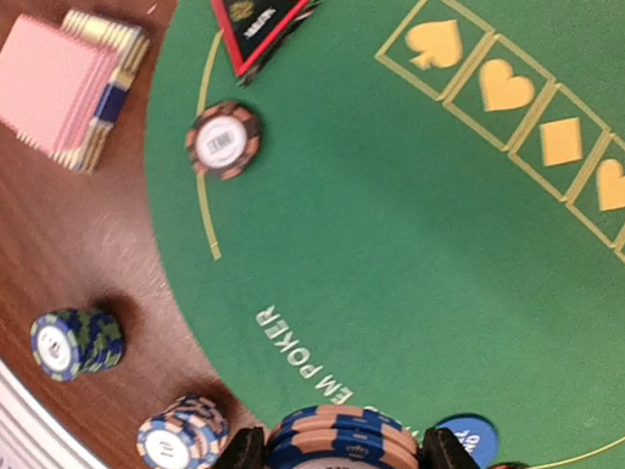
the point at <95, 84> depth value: 20 centimeters
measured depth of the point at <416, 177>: 21 centimeters
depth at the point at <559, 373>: 21 centimeters
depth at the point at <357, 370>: 22 centimeters
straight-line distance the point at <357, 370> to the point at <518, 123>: 16 centimeters
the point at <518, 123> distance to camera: 20 centimeters
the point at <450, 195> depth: 21 centimeters
